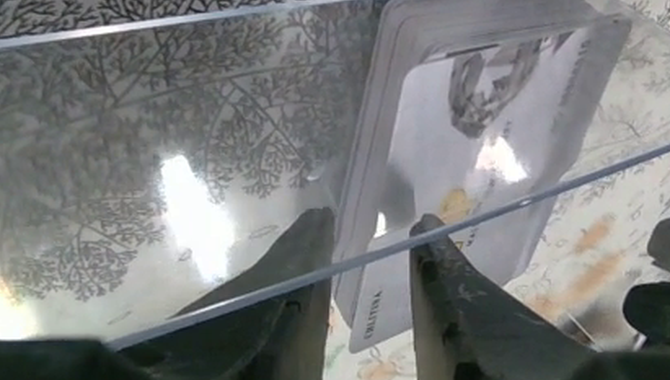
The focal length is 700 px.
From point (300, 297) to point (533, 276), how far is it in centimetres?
19.8

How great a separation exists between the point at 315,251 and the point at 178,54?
45mm

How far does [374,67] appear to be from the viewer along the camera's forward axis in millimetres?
151

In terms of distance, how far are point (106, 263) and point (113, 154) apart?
0.030 m

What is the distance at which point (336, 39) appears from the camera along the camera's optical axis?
0.144m

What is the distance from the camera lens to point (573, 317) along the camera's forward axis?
0.328m

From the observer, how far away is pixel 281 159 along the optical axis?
161 millimetres

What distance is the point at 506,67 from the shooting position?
14.6 cm

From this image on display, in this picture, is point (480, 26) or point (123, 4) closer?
point (123, 4)

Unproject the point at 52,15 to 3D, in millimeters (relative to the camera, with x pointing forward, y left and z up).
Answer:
(113, 45, 28)

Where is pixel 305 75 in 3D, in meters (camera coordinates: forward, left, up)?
(0.147, 0.006, 0.024)

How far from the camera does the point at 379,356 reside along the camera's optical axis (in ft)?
0.830

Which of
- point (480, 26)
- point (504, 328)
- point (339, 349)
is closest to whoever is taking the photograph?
point (504, 328)

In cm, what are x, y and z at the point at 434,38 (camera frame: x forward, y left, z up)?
(14.2, -2.1, 3.1)

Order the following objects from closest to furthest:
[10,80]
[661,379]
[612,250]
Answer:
[661,379] < [10,80] < [612,250]

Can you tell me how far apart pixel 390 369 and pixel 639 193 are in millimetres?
123

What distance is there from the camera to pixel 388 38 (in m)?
0.146

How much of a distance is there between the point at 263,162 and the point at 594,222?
16.7 cm

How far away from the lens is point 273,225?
175 mm

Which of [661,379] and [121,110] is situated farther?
[121,110]

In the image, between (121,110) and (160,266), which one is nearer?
(121,110)

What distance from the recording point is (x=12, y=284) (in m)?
0.145

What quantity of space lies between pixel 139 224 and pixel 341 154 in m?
0.049
